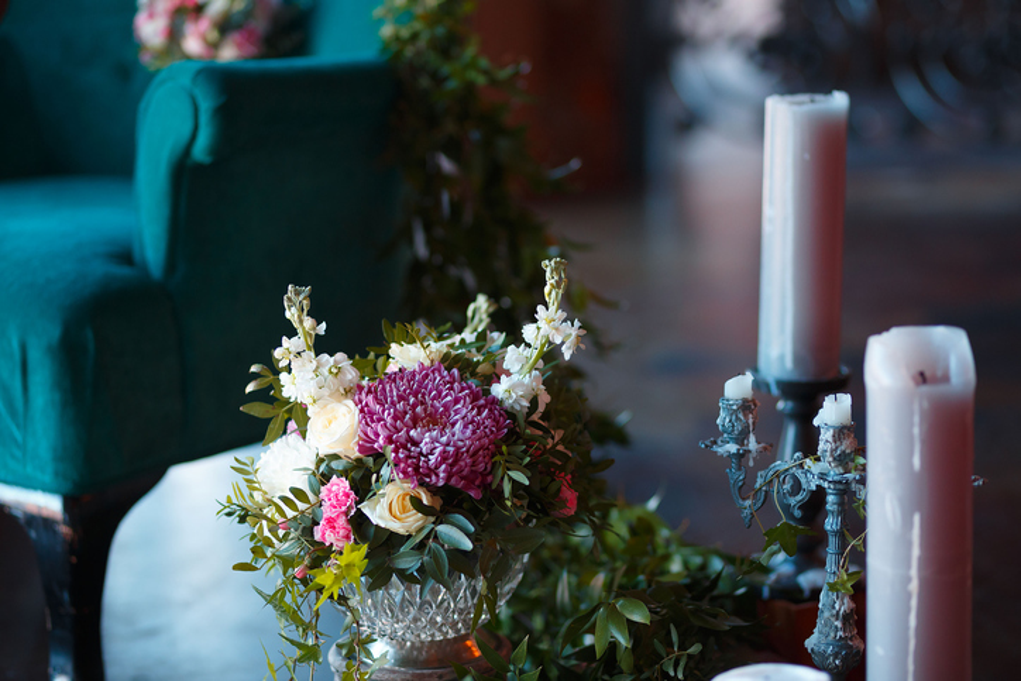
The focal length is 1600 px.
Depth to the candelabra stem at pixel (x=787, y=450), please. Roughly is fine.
56 inches
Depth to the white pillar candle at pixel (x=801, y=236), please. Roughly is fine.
55 inches
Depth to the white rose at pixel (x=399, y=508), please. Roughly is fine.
47 inches
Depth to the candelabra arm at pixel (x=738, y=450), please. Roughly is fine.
47 inches
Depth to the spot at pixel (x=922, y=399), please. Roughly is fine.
38 inches
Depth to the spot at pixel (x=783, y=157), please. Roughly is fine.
55 inches
